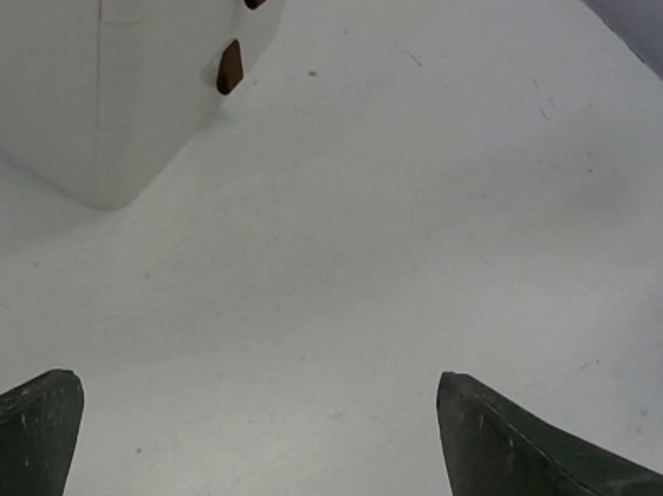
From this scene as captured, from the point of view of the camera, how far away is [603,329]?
0.522 meters

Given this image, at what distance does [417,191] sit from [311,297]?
0.144m

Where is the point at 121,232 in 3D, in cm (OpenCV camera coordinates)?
(-14.1, -1.1, 43.7)

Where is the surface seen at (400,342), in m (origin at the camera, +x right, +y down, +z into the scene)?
(0.047, 0.066, 0.457)

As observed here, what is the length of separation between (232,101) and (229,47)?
7.0 centimetres

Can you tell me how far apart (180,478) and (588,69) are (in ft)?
1.936

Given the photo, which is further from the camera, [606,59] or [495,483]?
[606,59]

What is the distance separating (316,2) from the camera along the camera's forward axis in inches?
25.26

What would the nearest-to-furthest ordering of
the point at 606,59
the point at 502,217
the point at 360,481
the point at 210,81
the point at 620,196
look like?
the point at 360,481, the point at 210,81, the point at 502,217, the point at 620,196, the point at 606,59

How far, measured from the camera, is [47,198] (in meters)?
0.434

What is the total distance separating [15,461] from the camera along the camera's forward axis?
0.356ft

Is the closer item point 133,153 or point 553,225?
point 133,153

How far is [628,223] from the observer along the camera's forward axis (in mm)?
601

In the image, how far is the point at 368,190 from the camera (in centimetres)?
52.7

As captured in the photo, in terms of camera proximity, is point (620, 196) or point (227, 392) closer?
point (227, 392)

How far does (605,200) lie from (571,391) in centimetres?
20.7

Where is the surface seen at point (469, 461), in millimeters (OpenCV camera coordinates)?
(26, 41, 125)

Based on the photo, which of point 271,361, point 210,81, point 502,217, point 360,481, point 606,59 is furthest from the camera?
point 606,59

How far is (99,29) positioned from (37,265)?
0.500ft

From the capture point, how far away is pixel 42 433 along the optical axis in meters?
0.121

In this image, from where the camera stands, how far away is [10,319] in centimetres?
37.9

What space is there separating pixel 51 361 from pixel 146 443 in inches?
2.97

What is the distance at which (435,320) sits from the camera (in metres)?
0.477
